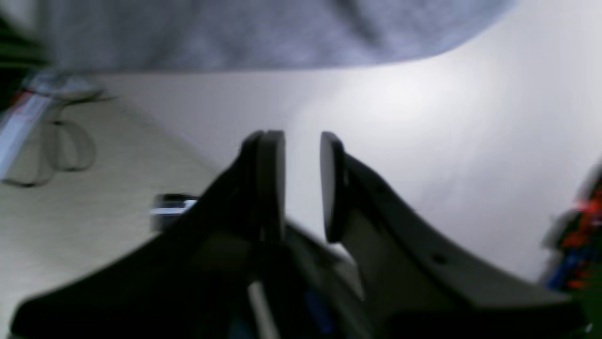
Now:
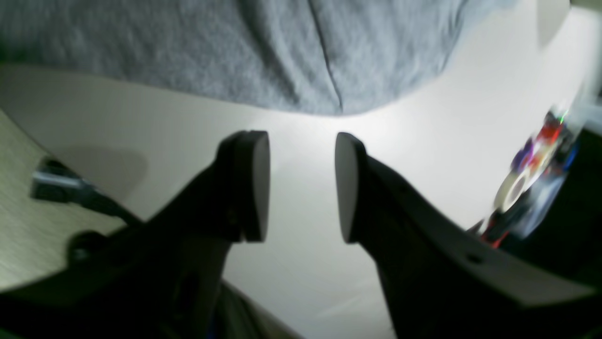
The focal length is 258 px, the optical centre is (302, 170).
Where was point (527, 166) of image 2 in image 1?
out of view
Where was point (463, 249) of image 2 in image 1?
on the gripper
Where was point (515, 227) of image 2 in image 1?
out of view
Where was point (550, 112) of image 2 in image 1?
out of view
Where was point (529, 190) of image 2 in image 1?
out of view
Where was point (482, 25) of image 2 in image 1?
out of view
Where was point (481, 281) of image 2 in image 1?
on the gripper
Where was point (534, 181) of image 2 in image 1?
out of view
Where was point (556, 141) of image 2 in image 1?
out of view
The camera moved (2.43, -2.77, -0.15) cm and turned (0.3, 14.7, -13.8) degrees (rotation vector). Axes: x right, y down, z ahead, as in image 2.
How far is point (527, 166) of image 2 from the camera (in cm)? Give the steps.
Match in image 1: out of view, so can't triangulate
Estimated depth ≈ 63.8 cm
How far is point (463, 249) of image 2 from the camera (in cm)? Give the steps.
Match in image 1: it moves with the camera, so can't triangulate
Estimated depth ≈ 5.7 cm
